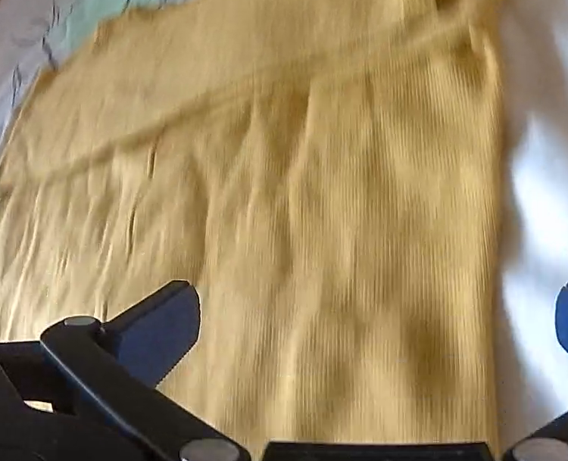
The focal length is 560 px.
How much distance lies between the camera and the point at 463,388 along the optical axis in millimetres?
150

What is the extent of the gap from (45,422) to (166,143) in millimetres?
243

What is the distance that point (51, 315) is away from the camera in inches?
11.66

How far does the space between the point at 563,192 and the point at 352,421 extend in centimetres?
9.6

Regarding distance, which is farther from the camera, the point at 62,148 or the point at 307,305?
the point at 62,148

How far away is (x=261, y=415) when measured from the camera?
0.189 metres

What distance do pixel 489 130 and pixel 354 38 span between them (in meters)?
0.093

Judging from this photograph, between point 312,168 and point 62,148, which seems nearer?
point 312,168

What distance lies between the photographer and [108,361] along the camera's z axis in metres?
0.085

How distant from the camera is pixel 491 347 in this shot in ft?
0.498

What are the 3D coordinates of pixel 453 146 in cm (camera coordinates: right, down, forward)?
(5.9, -2.9, 18.9)

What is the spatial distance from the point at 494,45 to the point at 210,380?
0.166 m

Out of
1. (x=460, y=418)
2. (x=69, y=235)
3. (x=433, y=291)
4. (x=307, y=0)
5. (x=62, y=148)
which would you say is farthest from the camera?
(x=62, y=148)

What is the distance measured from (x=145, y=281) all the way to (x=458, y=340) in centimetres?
15.0

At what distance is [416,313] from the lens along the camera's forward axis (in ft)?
0.564

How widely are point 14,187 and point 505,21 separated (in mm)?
361

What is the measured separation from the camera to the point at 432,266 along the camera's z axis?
0.576 ft

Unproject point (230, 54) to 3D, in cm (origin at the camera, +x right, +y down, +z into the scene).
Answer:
(-3.0, -9.3, 29.2)

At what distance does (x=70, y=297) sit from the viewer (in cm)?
29.1

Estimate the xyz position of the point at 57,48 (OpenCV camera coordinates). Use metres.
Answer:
(-0.229, -0.170, 0.506)

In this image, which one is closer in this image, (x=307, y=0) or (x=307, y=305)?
(x=307, y=305)

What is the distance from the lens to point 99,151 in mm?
340

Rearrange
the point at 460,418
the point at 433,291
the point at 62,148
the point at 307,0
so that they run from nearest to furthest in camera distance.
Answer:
the point at 460,418 < the point at 433,291 < the point at 307,0 < the point at 62,148
